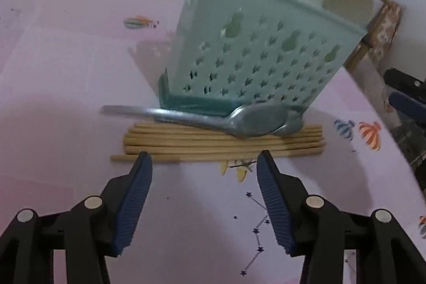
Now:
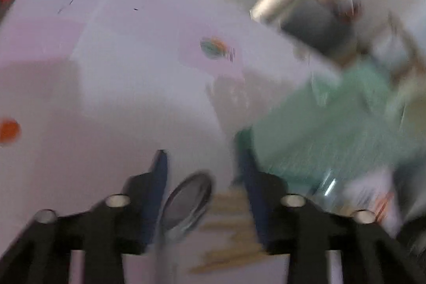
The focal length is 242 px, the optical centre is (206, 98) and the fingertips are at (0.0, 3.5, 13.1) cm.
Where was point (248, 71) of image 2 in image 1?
[174, 32]
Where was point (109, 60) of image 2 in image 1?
[42, 48]
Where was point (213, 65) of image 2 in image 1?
[135, 33]
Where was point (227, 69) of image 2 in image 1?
[149, 34]
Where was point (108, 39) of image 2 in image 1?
[42, 36]
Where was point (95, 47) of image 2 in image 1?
[32, 42]
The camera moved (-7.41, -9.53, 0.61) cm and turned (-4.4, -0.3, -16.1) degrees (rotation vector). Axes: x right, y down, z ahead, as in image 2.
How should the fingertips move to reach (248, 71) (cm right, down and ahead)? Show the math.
In image 1: (174, 32)
Lens distortion: small
Without the rotation = (174, 32) rotated by (4.4, 0.3, 16.1) degrees = (197, 5)
Parallax in y = 5 − 71 = -66 px
Pixels from centre = 5 − 98 = -93 px
Depth = (focal length × move down − pixels from centre × move ahead) / parallax = (242 × (-9.53) − (-93) × 0.61) / (-66) = (-2306.26 − (-56.73)) / (-66) = -2249.53 / (-66) = 34.1 cm
Right of the camera = (x − centre x) × depth / focal length = (248 − 206) × 34.1 / 242 = 5.9 cm
Down from the camera = (y − centre y) × depth / focal length = (71 − 98) × 34.1 / 242 = -3.8 cm
From the fingertips = (right, down, depth) − fingertips = (5.9, -3.8, 34.1) − (0.0, 3.5, 13.1) = (5.9, -7.3, 21.0) cm
Would the fingertips close on that exact spot? no
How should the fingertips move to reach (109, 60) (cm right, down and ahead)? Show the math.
In image 1: (42, 48)
Lens distortion: too large to triangulate
Depth ≈ 23.2 cm
Right of the camera ≈ -9.9 cm
Down from the camera ≈ -3.9 cm
From the fingertips = (right, down, depth) − fingertips = (-9.9, -3.9, 23.2) − (0.0, 3.5, 13.1) = (-9.9, -7.4, 10.1) cm
Would the fingertips close on that exact spot? no
